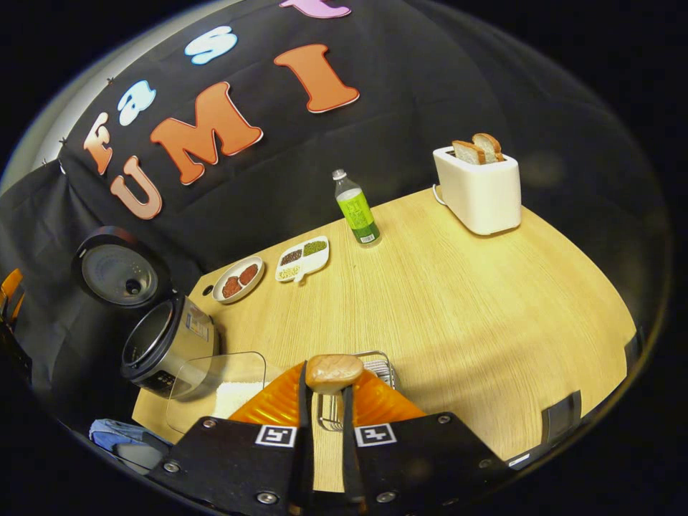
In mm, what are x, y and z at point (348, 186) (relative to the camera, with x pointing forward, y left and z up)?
(462, -12, 169)

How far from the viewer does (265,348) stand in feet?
1.322

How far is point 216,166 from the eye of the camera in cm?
63.0

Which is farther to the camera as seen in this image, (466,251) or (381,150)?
(381,150)

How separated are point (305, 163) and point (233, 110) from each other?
316 millimetres

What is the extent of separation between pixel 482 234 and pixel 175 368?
24.95 inches

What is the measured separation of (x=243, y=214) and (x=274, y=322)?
19.71 inches

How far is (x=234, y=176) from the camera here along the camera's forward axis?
0.664m

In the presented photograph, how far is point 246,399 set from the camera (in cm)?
28.8

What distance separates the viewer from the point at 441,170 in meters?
0.453

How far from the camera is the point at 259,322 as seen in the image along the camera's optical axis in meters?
0.483

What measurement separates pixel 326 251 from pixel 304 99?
513 millimetres

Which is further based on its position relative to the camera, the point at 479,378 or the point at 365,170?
the point at 365,170

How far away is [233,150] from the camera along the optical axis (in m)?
0.598

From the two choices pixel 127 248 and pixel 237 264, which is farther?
pixel 237 264

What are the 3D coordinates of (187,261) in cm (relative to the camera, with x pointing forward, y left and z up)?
(92.0, 74.7, -1.7)

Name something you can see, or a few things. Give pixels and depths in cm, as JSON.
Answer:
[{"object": "wooden spoon", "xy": [333, 373], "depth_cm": 10.6}, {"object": "divided dish", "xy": [303, 259], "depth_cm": 60.9}, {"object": "open rice cooker", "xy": [163, 344], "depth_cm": 27.6}, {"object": "small plate", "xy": [239, 279], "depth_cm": 68.5}, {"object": "bottle", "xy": [355, 208], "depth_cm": 47.7}, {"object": "toaster", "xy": [479, 186], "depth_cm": 31.8}]

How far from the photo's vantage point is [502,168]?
280 millimetres
